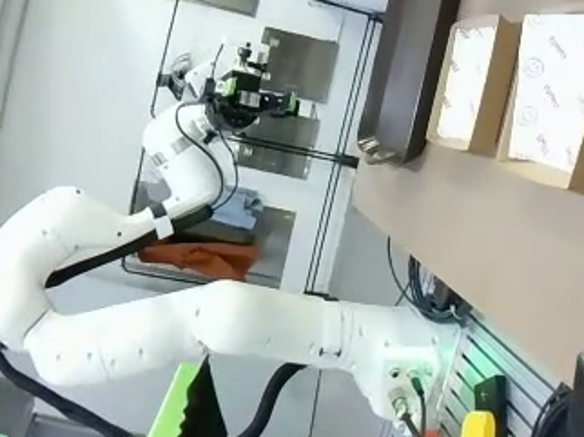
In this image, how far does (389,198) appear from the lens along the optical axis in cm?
93.0

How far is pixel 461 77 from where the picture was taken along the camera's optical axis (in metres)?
0.703

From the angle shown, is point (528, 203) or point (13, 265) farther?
point (13, 265)

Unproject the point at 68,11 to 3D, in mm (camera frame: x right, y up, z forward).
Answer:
(-1467, 1294, 3934)

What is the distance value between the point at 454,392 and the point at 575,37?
0.593 metres

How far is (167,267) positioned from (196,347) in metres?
3.418

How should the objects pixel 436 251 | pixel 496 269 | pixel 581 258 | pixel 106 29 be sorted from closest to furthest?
pixel 581 258, pixel 496 269, pixel 436 251, pixel 106 29

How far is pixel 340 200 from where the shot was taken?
14.201ft

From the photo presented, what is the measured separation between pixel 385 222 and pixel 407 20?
1.067ft

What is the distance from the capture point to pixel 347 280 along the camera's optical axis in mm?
4045

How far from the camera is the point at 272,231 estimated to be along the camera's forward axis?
4.342m

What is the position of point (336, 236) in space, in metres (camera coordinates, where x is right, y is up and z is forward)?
(0.293, -0.122, 4.382)

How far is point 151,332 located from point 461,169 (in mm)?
494

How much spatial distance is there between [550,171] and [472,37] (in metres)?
0.251

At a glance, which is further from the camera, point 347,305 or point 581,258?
point 347,305

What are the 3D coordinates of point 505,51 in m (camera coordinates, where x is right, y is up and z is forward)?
(0.210, 0.167, 0.617)

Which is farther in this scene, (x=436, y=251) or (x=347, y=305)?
(x=347, y=305)

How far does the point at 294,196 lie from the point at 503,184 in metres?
3.717

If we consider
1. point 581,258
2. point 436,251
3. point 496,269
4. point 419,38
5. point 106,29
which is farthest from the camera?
point 106,29

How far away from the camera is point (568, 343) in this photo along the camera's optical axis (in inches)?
17.63

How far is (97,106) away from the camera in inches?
160.93

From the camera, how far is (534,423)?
70.0 cm

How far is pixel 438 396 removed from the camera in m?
0.951
